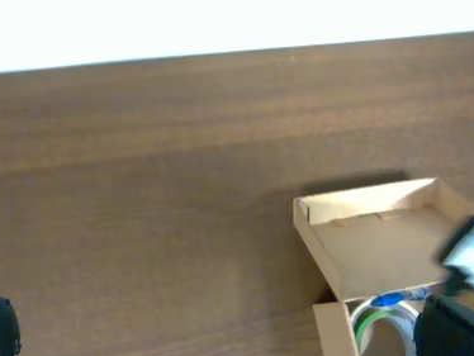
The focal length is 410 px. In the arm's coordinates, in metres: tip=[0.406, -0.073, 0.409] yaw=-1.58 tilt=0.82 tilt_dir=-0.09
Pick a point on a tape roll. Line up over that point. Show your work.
Tape roll: pixel (368, 312)
Where the gripper would land: (192, 325)
Error right in the picture ≈ 0.198 m
Error up in the picture ≈ 0.016 m
Picture right, in the arm's axes = (cos(yaw), sin(yaw)) = (cos(-1.58), sin(-1.58)) = (-0.009, -1.000)
Picture up, in the arm's axes = (-sin(yaw), cos(yaw)) = (1.000, -0.009)
Move = error right × picture right + error up × picture up = 0.198 × (-0.009, -1.000) + 0.016 × (1.000, -0.009) = (0.014, -0.198) m
Goal = tip + move = (0.406, -0.073) + (0.014, -0.198) = (0.420, -0.271) m
Length of the move = √(0.014² + (-0.198)²) = 0.198 m
Lined up to begin with (within 0.02 m)? 0.198 ≥ 0.02, so no
